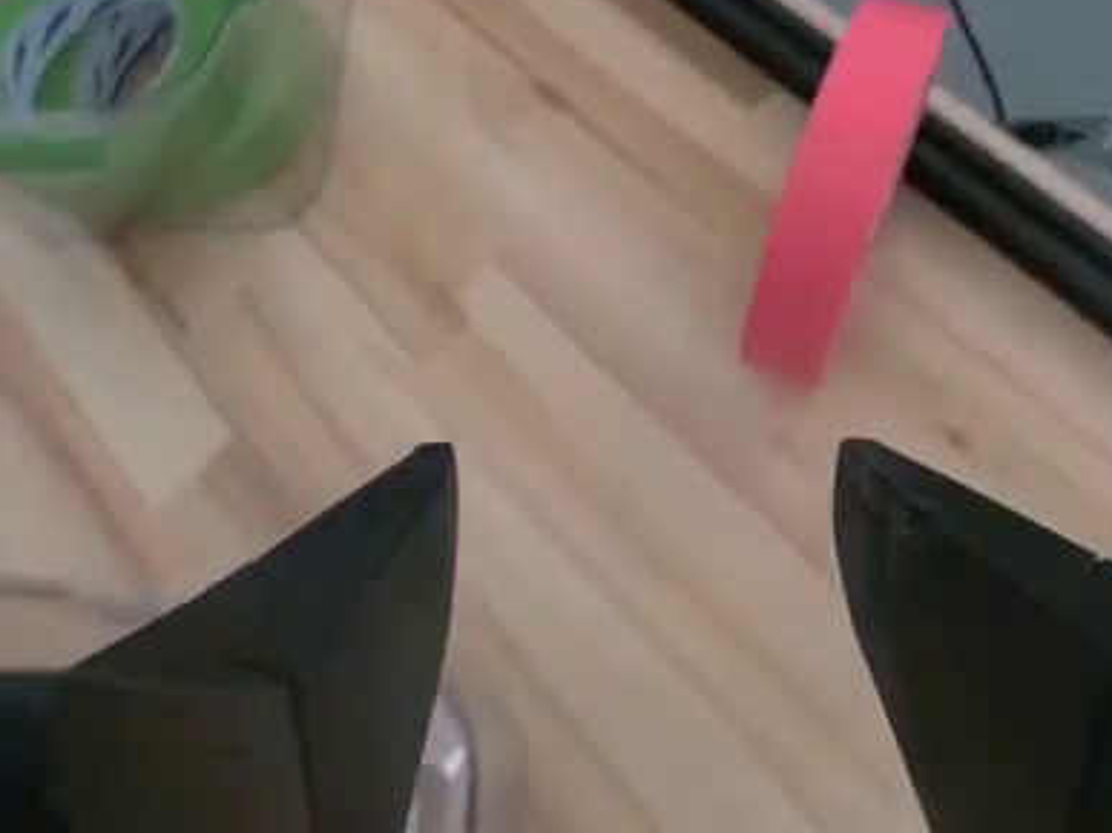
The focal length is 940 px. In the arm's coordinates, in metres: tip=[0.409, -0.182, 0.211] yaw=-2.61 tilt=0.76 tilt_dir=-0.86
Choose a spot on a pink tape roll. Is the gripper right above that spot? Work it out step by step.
Pink tape roll: at (883, 61)
Spot straight below the gripper: (711, 624)
Gap right in the image ≈ 0.055 m
Gap up in the image ≈ 0.129 m
Image right, in the arm's axes = (cos(yaw), sin(yaw)) = (cos(-2.61), sin(-2.61)) = (-0.862, -0.507)
Image up, in the arm's axes = (-sin(yaw), cos(yaw)) = (0.507, -0.862)
Move = gap right × image right + gap up × image up = 0.055 × (-0.862, -0.507) + 0.129 × (0.507, -0.862) = (0.018, -0.139) m
Target = tip + move = (0.409, -0.182) + (0.018, -0.139) = (0.427, -0.321) m
Distance to move = √(0.018² + (-0.139)²) = 0.140 m
Lined up (within 0.02 m)? 0.140 ≥ 0.02, so no
